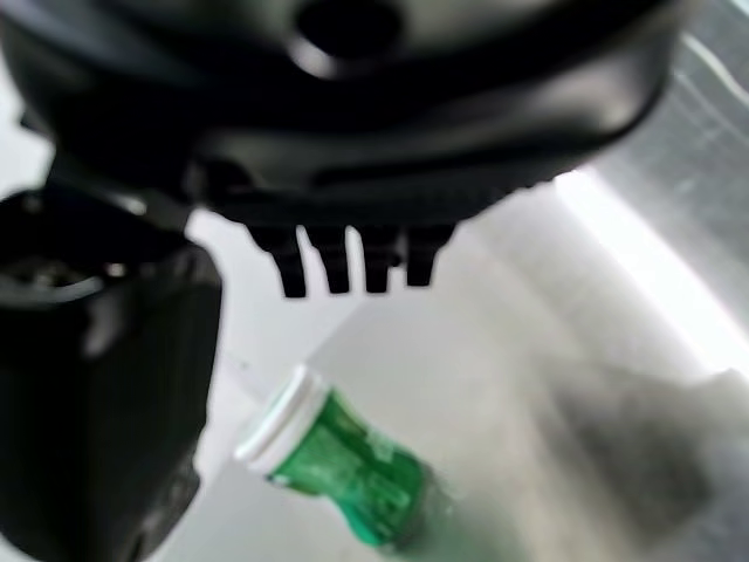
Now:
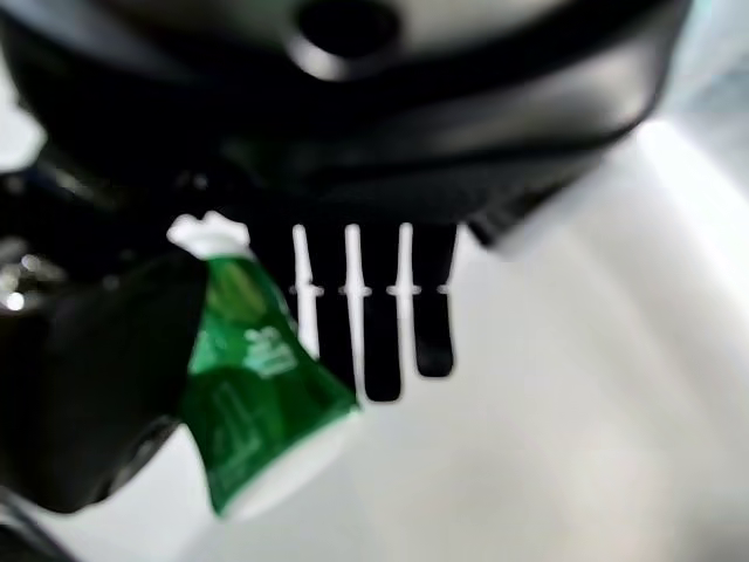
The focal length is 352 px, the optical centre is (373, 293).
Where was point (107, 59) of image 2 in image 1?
on the gripper
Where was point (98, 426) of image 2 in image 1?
on the gripper
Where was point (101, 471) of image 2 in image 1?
on the gripper
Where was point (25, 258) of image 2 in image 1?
moved
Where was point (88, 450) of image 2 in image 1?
on the gripper
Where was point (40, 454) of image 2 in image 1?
on the gripper
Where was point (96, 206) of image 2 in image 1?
on the gripper
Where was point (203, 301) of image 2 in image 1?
on the gripper
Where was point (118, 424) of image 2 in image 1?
on the gripper
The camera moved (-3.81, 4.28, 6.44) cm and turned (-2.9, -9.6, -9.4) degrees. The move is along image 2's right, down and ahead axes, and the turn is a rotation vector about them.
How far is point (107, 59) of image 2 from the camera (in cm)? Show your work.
In image 1: it moves with the camera, so can't triangulate
Depth ≈ 4.2 cm
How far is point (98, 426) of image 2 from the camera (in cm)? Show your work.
In image 1: it moves with the camera, so can't triangulate
Depth ≈ 6.8 cm
